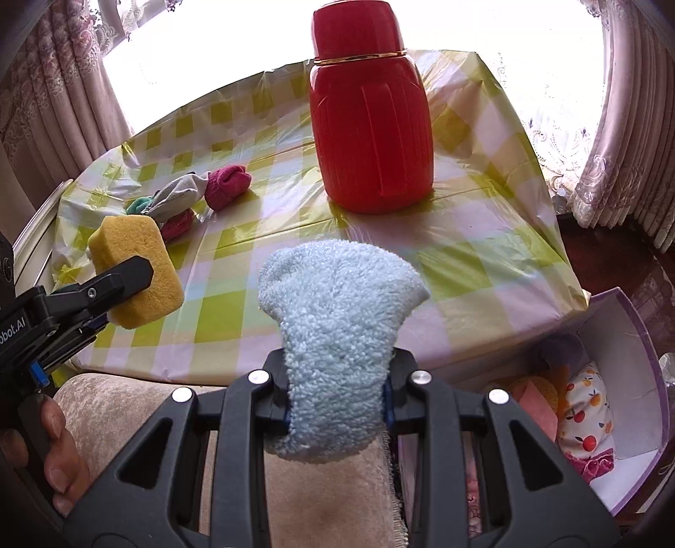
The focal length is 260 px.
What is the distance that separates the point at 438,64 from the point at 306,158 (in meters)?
0.29

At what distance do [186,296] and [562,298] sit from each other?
388mm

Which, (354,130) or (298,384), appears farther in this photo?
(354,130)

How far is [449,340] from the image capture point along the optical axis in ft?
0.58

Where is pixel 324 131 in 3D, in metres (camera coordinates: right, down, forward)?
(-0.017, -0.129, 0.234)

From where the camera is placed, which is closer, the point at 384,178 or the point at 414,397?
the point at 414,397

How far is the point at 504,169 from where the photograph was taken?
0.834ft

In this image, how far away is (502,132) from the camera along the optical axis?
23.9cm

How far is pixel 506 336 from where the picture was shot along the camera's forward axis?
0.17m

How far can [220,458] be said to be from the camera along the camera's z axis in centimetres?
4.3

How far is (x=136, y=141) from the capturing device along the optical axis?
516 millimetres

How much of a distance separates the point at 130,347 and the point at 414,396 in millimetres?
324

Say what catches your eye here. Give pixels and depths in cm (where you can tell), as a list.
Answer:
- beige cushion (329, 506)
- pale blue fluffy cloth (338, 321): 8.6 cm
- red flask (369, 131)
- white box (625, 371)

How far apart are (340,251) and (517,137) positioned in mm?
277

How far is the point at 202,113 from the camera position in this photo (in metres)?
0.51

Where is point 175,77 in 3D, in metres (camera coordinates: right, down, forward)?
(-0.494, -0.549, 0.506)

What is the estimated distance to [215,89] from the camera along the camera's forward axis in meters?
0.50

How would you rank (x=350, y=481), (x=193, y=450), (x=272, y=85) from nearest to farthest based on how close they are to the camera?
1. (x=193, y=450)
2. (x=350, y=481)
3. (x=272, y=85)
